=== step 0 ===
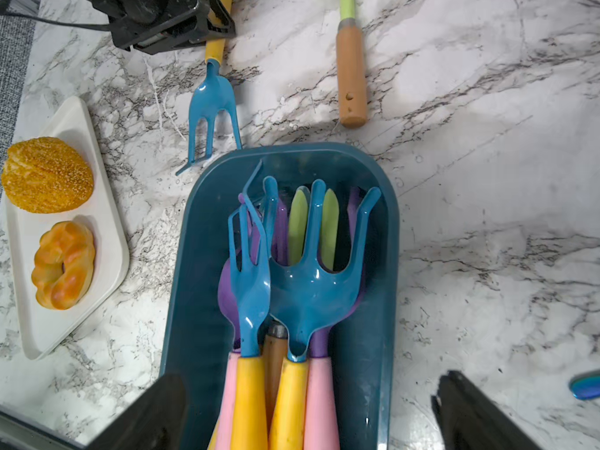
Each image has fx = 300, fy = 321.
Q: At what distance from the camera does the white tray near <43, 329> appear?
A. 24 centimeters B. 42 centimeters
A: B.
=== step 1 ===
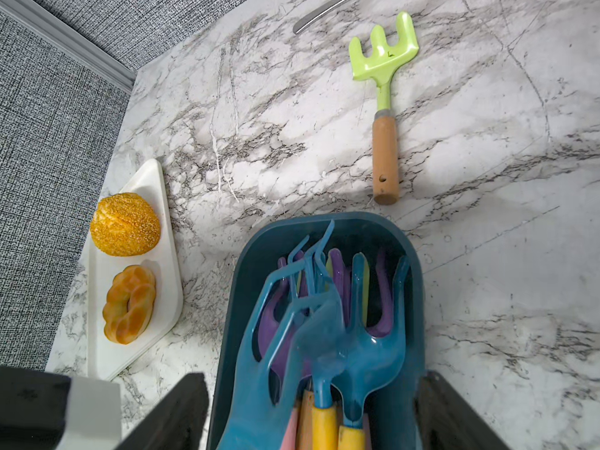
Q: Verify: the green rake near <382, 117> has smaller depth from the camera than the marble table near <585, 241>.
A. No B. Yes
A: A.
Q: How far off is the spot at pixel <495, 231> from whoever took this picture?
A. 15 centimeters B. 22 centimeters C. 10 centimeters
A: B.
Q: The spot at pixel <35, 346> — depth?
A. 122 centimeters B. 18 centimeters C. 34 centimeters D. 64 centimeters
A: D.
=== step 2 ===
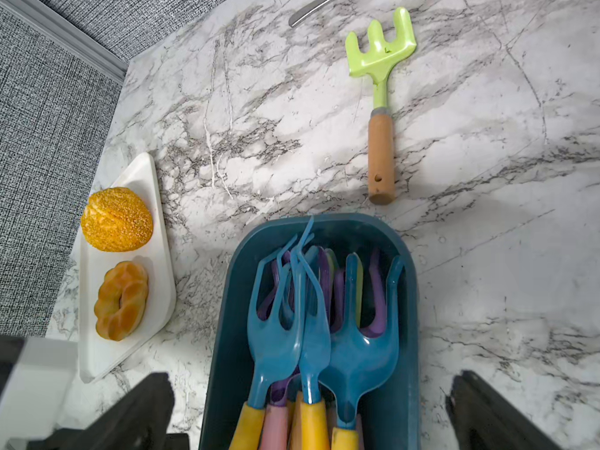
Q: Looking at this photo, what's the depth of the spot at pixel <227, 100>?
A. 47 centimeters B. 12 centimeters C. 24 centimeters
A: A.
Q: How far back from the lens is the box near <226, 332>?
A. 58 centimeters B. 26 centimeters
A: B.
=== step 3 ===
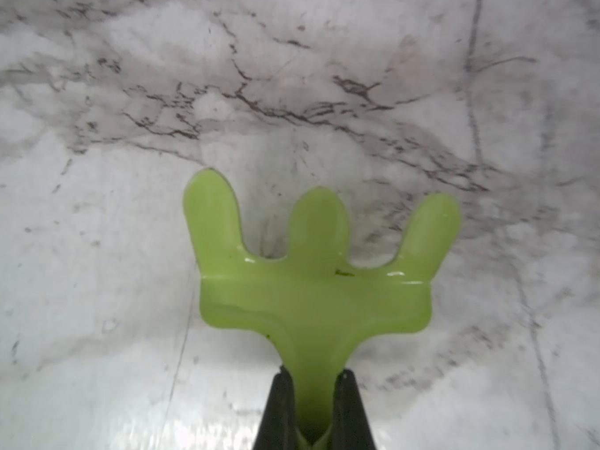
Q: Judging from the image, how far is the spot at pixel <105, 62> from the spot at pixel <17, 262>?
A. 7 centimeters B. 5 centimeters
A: A.
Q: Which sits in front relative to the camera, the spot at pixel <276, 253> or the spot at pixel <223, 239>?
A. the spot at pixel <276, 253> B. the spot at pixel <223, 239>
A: B.
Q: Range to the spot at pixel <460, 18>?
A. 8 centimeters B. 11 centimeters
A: B.
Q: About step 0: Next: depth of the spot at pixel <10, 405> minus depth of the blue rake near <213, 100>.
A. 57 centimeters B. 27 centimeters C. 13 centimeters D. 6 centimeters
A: C.
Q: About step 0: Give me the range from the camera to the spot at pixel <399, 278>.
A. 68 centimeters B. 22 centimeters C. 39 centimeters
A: B.
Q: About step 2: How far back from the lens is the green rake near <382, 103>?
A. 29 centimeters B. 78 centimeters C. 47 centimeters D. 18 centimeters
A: A.
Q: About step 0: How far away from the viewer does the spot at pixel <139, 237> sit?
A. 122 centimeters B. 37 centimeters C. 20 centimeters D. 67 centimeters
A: B.
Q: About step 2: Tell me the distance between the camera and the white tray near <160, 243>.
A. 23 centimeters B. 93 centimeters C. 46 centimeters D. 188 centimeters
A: C.
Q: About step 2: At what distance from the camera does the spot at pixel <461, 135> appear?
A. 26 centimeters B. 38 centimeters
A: A.
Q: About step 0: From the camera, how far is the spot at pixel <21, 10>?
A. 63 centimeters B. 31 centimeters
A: A.
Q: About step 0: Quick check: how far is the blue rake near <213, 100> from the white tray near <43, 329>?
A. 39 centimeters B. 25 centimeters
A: A.
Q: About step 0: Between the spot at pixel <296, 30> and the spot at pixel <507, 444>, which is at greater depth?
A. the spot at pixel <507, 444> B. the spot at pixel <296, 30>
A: B.
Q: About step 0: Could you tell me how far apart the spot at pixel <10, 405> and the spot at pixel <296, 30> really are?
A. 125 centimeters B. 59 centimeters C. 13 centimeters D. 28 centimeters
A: B.
